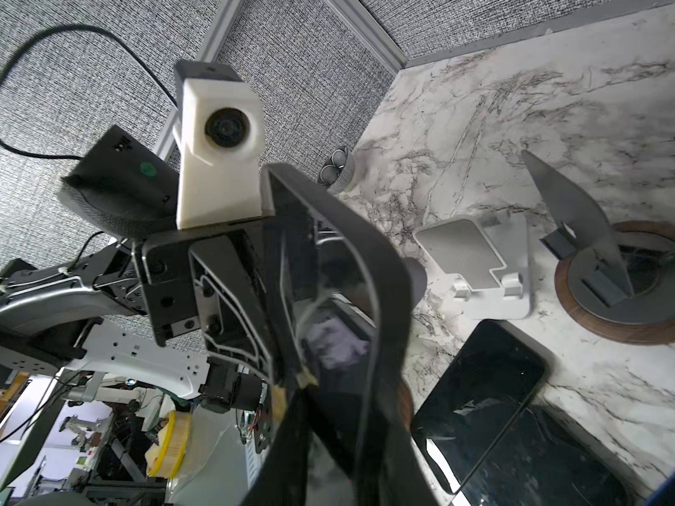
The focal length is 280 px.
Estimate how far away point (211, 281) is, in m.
0.14
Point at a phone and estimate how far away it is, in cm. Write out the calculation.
Pixel: (495, 375)
Opposite edges: (430, 466), (519, 340)
Size in the image = √((519 - 430)² + (466 - 340)²) = 154 px
Physical size ≈ 14.5 cm
Depth = focal length · physical size / size in the image = 280 · 14.5 / 154 = 26.4 cm
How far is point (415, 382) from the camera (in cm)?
33.6
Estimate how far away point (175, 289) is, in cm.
15.8
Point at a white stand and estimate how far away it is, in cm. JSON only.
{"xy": [478, 250], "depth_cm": 26.0}
